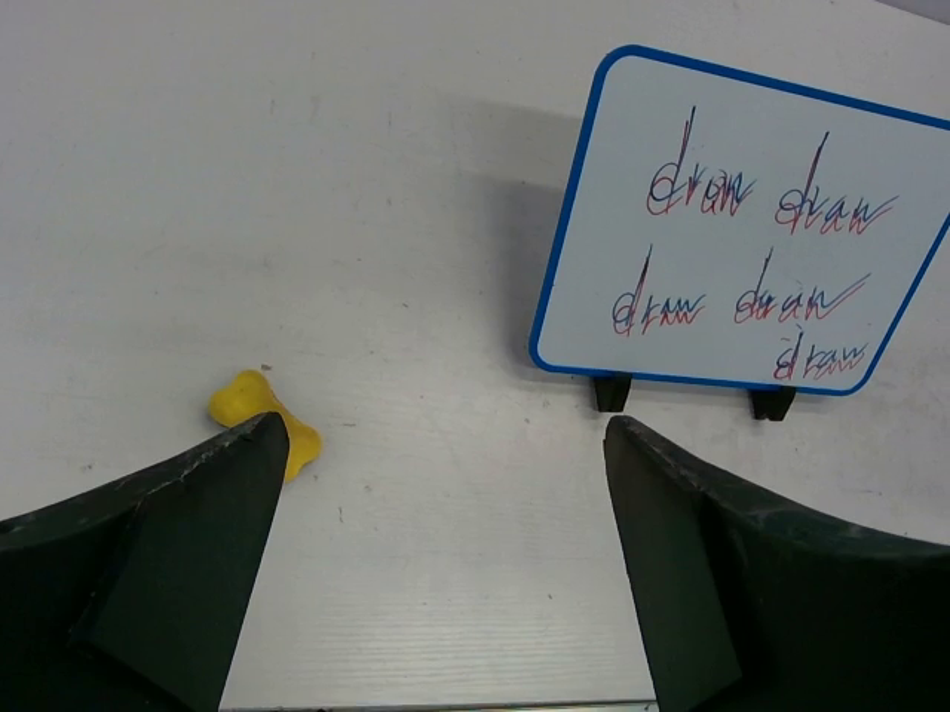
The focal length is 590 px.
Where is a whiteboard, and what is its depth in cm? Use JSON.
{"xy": [753, 223], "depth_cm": 39.4}
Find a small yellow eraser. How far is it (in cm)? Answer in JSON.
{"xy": [248, 396], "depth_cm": 36.4}
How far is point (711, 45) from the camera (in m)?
0.56
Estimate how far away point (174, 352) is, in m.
0.38
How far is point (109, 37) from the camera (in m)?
0.41
